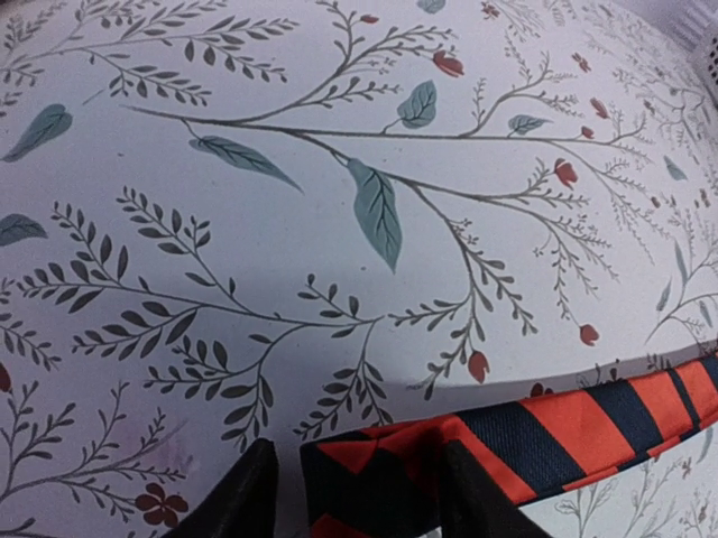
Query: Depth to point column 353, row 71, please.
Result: 14.1 centimetres
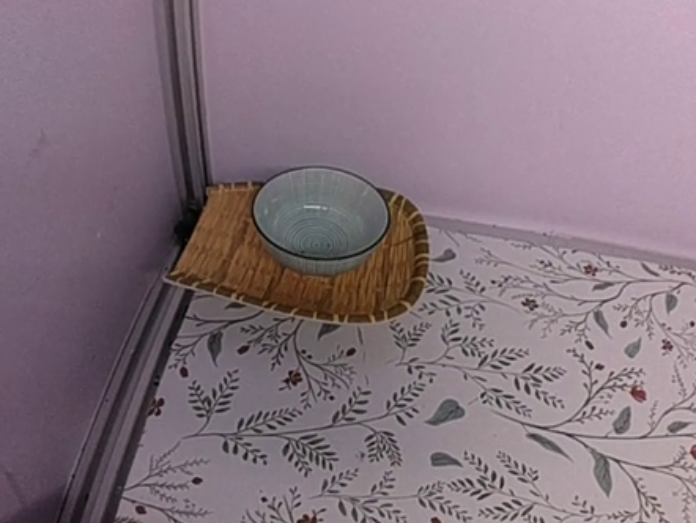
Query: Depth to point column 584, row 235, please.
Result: 54.5 centimetres
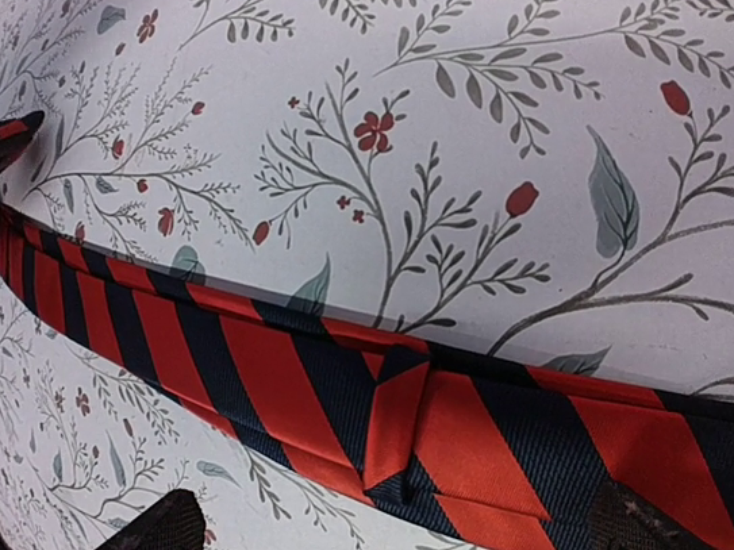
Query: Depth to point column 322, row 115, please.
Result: 14.0 centimetres
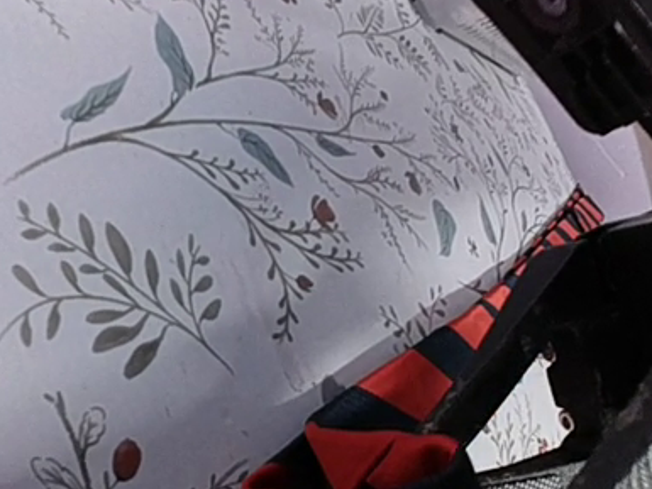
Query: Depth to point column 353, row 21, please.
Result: 27.3 centimetres
